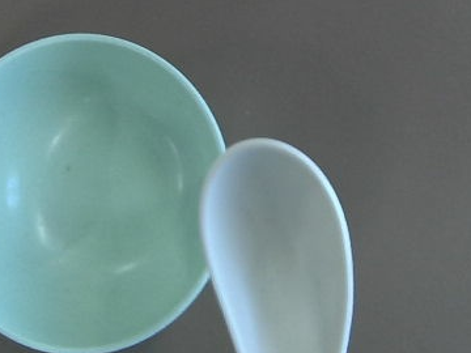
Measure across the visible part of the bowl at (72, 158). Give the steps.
Physical size ~ 13.4 cm
Edge pixels: (53, 351), (91, 35)
Size in pixels = sqrt((91 - 53)**2 + (351 - 35)**2) = 318 px
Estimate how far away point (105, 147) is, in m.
0.301
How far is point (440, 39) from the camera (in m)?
0.291
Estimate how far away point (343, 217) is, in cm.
27.0
